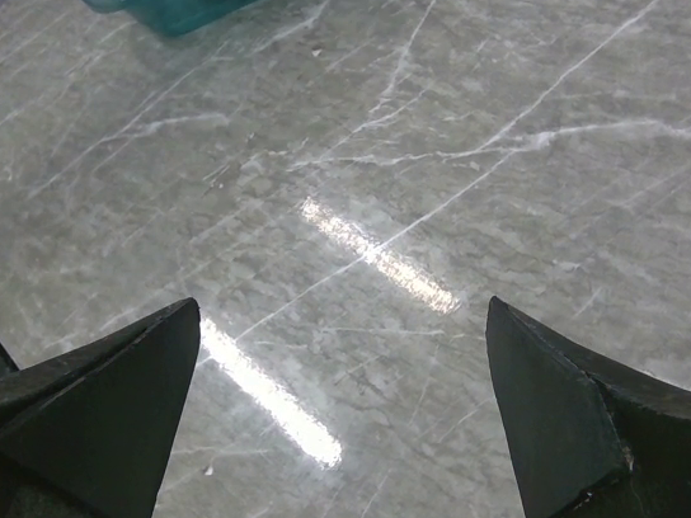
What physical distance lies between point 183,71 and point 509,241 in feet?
1.271

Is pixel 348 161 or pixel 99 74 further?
pixel 99 74

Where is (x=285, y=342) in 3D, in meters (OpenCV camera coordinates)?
(-0.048, 0.066, 0.398)

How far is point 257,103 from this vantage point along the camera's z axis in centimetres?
48.4

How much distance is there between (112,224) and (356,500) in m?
0.347

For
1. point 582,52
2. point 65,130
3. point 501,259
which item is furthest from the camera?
point 65,130

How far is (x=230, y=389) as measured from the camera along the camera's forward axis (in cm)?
40.1

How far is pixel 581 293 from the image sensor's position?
0.338 metres

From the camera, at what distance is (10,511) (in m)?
0.073

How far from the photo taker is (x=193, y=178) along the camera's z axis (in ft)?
1.579

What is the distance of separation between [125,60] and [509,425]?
596 mm

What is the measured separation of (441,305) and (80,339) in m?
0.333

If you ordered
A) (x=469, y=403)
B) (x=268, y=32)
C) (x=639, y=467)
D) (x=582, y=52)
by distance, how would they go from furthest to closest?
(x=268, y=32) > (x=582, y=52) > (x=469, y=403) > (x=639, y=467)

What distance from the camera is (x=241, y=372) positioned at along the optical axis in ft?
1.319

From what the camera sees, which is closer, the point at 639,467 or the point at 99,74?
the point at 639,467

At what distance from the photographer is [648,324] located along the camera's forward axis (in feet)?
1.049

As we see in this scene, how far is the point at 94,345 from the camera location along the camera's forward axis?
108mm

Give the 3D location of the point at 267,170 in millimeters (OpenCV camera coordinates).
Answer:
(-71, -80, 455)

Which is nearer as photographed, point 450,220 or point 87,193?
point 450,220

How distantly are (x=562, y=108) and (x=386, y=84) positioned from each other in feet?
0.494

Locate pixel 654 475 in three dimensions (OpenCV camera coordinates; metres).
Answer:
(0.040, 0.028, 0.063)

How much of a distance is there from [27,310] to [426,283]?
15.62 inches

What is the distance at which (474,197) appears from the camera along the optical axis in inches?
15.13
